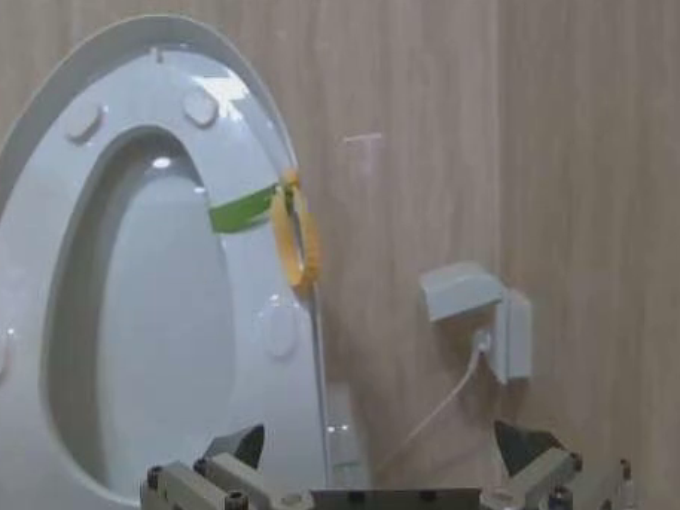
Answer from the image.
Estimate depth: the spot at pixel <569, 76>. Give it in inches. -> Approximately 22.6 inches.
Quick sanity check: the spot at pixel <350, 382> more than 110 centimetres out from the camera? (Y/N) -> N.
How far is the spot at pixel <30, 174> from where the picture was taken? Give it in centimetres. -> Approximately 55.3 centimetres.
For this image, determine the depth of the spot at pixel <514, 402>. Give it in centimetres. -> Approximately 73.1 centimetres.
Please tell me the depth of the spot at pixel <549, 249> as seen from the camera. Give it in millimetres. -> Approximately 617 millimetres.
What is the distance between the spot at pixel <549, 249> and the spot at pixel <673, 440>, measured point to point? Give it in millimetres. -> Approximately 270 millimetres.
